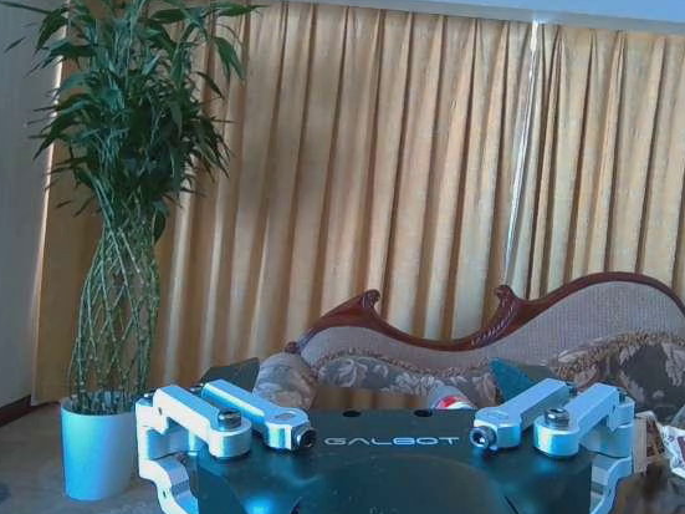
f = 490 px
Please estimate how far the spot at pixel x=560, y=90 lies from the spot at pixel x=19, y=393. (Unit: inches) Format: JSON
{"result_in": 130.5}
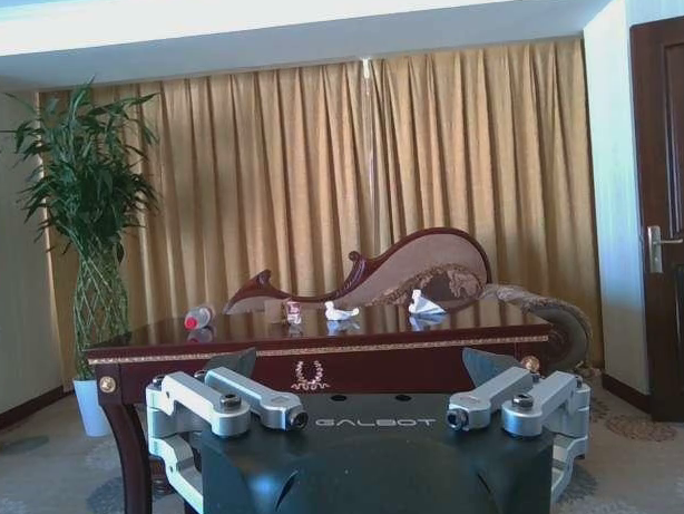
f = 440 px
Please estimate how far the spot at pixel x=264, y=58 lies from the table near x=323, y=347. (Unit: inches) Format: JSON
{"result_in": 95.9}
